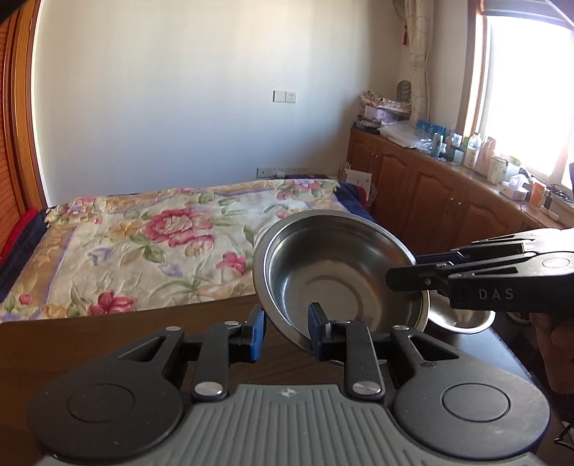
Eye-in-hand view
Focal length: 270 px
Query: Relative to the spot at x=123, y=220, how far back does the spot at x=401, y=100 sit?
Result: About 0.87 metres.
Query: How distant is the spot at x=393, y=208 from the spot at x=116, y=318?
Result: About 1.69 metres.
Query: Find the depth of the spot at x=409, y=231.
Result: About 1.54 metres.
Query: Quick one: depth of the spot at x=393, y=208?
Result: About 1.65 metres.
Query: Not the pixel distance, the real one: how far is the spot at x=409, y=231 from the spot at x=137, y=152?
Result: About 1.87 metres.
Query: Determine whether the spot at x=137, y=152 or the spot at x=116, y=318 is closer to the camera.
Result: The spot at x=116, y=318.
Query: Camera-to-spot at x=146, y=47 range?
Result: About 1.15 metres.
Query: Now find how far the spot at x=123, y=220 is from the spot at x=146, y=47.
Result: About 1.23 metres.
